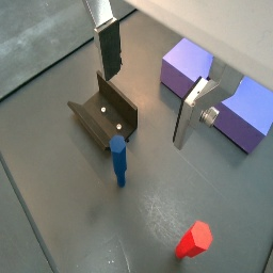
(1) Distance between the point at (x=68, y=125) and the fixture at (x=104, y=112) please
Report lengths in metres. Reply in plain English.
Solution: Straight line: 0.081 m.
(2) Measured from the camera, is the point at (x=21, y=221) farther than the point at (x=37, y=162)? (yes/no)
Solution: No.
(3) Estimate the camera's range to the fixture at (x=104, y=112). Report lengths in metres. Reply in plain English.
Solution: The camera is 0.369 m from the fixture at (x=104, y=112).
(4) Guess how far the point at (x=68, y=125) is from the lens. Report lengths in metres. Reply in plain English.
Solution: Close to 0.361 m.
(5) camera to the point at (x=142, y=126) distance pls
Report lengths in metres. Reply in plain English.
Solution: It's about 0.360 m away.
(6) which is nearer, the point at (x=118, y=100) or the point at (x=147, y=85)
Reply in plain English.
Solution: The point at (x=118, y=100), I think.
(7) Depth reading at the point at (x=173, y=228)? Report lengths in metres. Reply in plain English.
Solution: Its depth is about 0.272 m.
